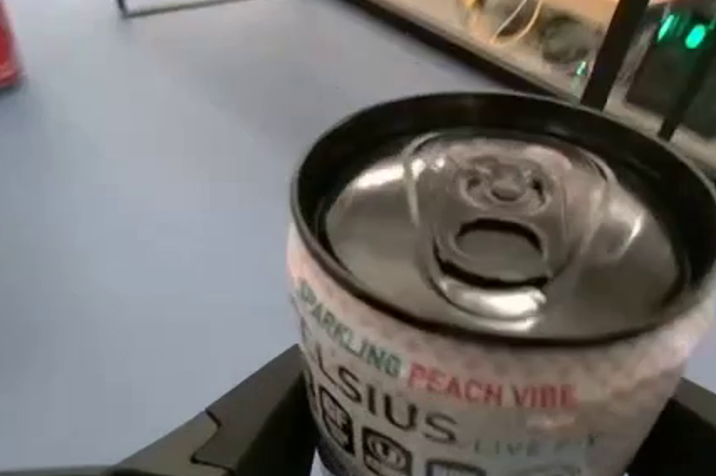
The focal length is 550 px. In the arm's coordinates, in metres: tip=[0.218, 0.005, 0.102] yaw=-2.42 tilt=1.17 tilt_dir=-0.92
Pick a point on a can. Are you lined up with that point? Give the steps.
Can: pixel (507, 233)
Going straight down, the gripper lands at: (477, 379)
Gap right in the picture ~ -0.005 m, ignoring height (the point only appears right of the landing spot because of the viewpoint)
Gap up in the picture ~ -0.006 m, ignoring height (the point only appears above the landing spot because of the viewpoint)
Picture right, in the arm's axes = (cos(yaw), sin(yaw)) = (cos(-2.42), sin(-2.42)) = (-0.751, -0.661)
Picture up, in the arm's axes = (-sin(yaw), cos(yaw)) = (0.661, -0.751)
Move = gap right * picture right + gap up * picture up = -0.005 * (-0.751, -0.661) + (-0.006) * (0.661, -0.751) = (0.000, 0.008) m
Target = tip + move = (0.218, 0.005) + (0.000, 0.008) = (0.218, 0.013) m
Distance to move = sqrt(0.000**2 + 0.008**2) = 0.008 m
Lined up (within 0.02 m)? 0.008 < 0.02, so yes
